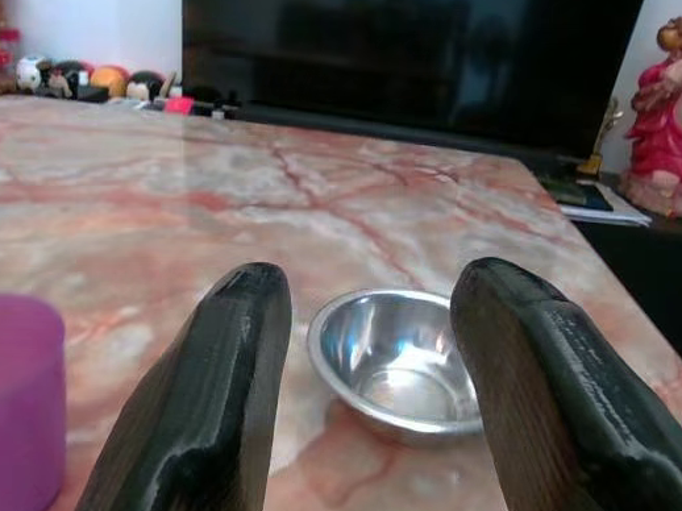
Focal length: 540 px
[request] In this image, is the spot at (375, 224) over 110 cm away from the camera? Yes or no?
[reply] no
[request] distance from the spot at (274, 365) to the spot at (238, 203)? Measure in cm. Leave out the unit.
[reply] 50.2
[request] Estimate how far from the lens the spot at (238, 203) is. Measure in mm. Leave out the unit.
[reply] 571
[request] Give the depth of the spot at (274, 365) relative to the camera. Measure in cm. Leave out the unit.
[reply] 8.4
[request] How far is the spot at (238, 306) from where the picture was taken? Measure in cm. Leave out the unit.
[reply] 7.7
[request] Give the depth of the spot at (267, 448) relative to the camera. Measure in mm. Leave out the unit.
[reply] 78
